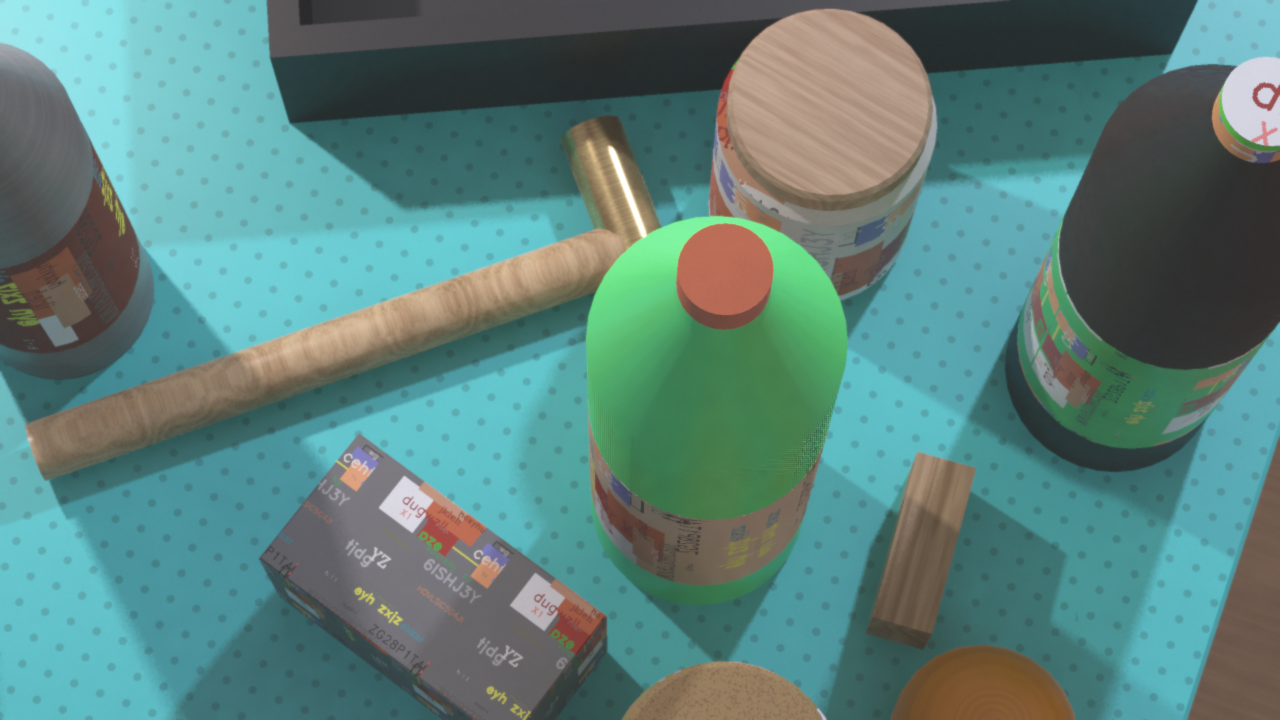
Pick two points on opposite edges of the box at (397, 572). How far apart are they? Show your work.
Actual size ≈ 13.0 cm
Edge pixels: (304, 502), (568, 700)
Size in the image = √((568 - 304)² + (700 - 502)²) = 330 px
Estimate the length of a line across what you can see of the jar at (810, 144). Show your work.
Actual size ≈ 8.3 cm
Edge pixels: (717, 116), (923, 178)
Size in the image = √((923 - 717)² + (178 - 116)²) = 215 px
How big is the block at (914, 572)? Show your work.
Actual size ≈ 7.5 cm
Edge pixels: (896, 641), (945, 460)
Size in the image = √((945 - 896)² + (641 - 460)²) = 188 px
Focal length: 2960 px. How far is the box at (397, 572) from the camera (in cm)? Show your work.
Depth = focal length × actual size / size in the image = 2960 × 13.0 / 330 = 116.6 cm
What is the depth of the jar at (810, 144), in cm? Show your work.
Depth = focal length × actual size / size in the image = 2960 × 8.3 / 215 = 114.3 cm
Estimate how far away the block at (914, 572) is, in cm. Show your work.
Depth = focal length × actual size / size in the image = 2960 × 7.5 / 188 = 118.1 cm
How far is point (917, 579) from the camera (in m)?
1.172
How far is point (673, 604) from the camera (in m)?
1.204
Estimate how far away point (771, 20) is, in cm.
119.6
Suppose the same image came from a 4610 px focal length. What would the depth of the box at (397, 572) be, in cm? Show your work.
Depth = focal length × actual size / size in the image = 4610 × 13.0 / 330 = 181.6 cm
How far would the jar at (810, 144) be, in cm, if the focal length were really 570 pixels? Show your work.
Depth = focal length × actual size / size in the image = 570 × 8.3 / 215 = 22.0 cm
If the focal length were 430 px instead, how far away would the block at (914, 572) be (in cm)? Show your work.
Depth = focal length × actual size / size in the image = 430 × 7.5 / 188 = 17.2 cm
